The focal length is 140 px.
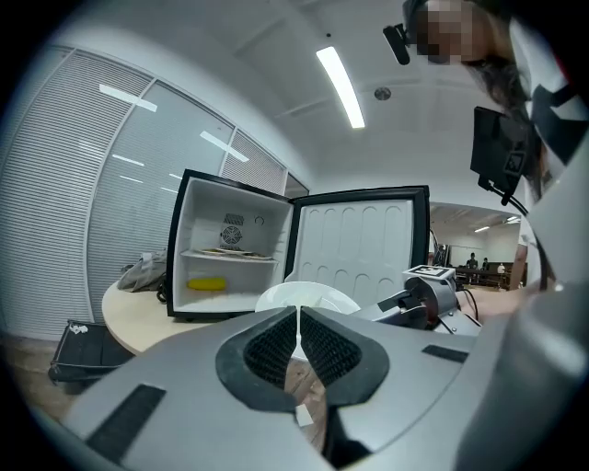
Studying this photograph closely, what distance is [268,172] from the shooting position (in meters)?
2.045

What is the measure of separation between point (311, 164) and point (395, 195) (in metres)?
3.187

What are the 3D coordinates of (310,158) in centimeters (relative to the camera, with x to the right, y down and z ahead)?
(34.1, -181.8, 299.0)

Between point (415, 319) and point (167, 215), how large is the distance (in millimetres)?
1570

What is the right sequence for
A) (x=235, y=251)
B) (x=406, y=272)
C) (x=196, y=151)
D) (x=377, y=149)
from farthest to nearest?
1. (x=377, y=149)
2. (x=196, y=151)
3. (x=235, y=251)
4. (x=406, y=272)

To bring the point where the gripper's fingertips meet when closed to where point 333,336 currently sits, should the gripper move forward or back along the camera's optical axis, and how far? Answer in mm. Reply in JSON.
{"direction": "back", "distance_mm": 42}

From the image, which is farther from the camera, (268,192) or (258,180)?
(258,180)

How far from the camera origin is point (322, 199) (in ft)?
1.445

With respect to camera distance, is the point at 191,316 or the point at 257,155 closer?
the point at 191,316

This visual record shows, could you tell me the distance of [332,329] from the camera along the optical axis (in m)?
0.070

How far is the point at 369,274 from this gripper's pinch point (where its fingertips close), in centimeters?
28.5

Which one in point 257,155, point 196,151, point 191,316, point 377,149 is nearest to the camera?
point 191,316

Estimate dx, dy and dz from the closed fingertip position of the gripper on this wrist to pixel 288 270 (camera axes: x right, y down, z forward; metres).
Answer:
(-0.035, 0.070, 0.376)

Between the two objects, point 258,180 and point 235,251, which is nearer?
point 235,251

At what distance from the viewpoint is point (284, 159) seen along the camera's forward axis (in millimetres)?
2325

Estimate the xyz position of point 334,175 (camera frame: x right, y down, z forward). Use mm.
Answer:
(884, -1406, 2981)

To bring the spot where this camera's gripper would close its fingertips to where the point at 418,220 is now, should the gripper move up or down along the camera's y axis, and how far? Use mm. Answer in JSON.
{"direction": "up", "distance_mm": 90}

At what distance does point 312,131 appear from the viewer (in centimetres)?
261.3

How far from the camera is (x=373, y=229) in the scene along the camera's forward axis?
33.5 centimetres

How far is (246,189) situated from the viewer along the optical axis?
1.454ft

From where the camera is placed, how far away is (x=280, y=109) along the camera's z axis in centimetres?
201.5

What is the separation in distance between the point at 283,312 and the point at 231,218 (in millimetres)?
608

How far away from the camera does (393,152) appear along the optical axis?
84.49 inches

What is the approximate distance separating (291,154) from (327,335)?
290.1cm

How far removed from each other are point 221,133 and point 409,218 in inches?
76.13

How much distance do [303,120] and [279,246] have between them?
118.60 inches

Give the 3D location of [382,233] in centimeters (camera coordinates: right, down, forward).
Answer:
(21.7, -0.8, 31.8)
